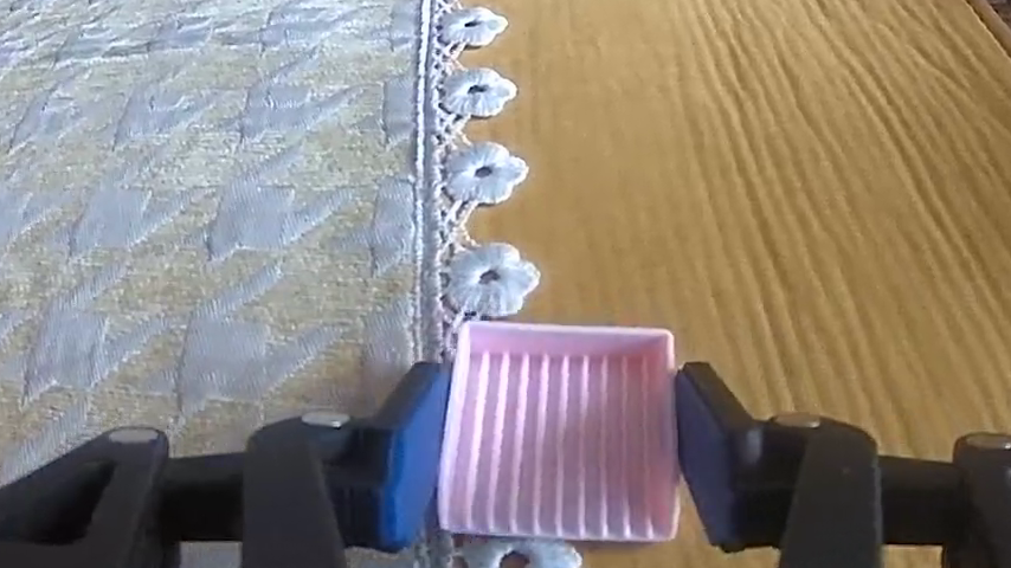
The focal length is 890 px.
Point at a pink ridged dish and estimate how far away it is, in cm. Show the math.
Position in the image: (560, 418)
Edge pixels: (556, 538), (567, 327)
Span in pixels = √((567 - 556)² + (538 - 327)²) = 211 px
Physical span ≈ 3.6 cm
Depth = focal length × physical span / span in pixels = 890 × 3.6 / 211 = 15.2 cm
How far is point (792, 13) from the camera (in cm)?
27.3
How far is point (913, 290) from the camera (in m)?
0.187
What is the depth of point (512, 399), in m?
0.145
